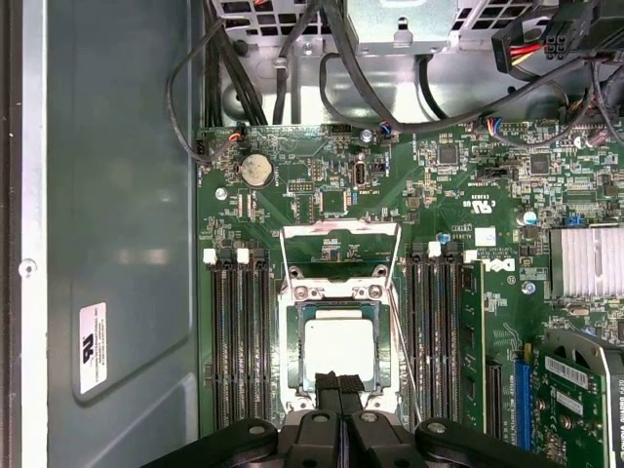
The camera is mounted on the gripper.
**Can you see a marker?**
no

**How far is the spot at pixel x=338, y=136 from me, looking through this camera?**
~9.8in

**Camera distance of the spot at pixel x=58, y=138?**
~4.9in

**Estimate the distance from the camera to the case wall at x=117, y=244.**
~6.3in

